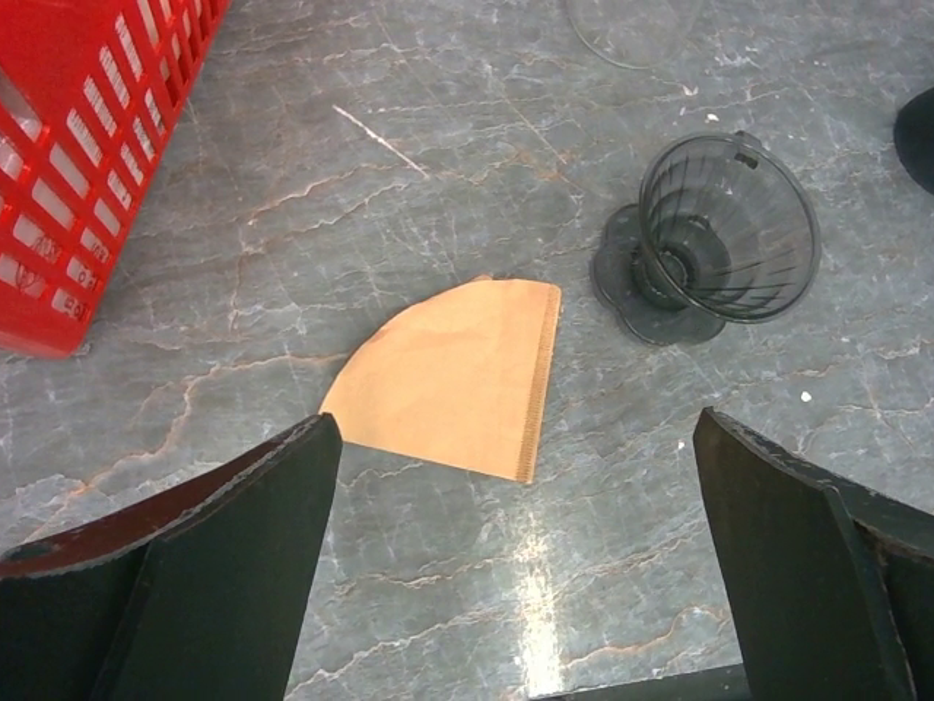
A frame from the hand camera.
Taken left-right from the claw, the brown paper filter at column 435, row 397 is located 46 mm left.
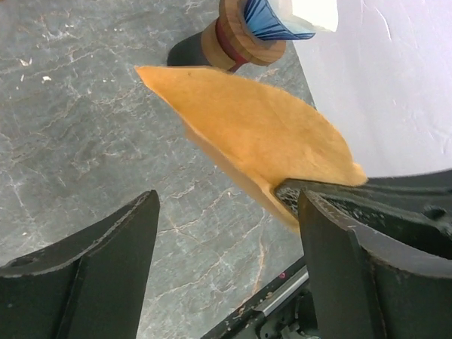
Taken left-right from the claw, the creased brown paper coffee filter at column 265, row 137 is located 20 mm right.
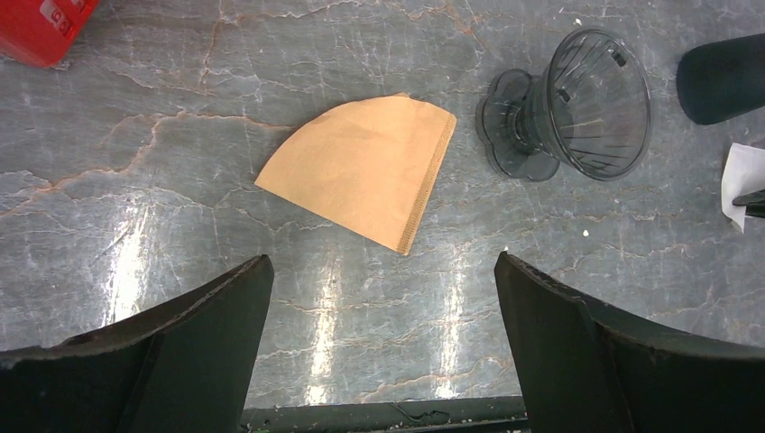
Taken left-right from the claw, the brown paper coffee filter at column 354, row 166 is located 21 mm left.
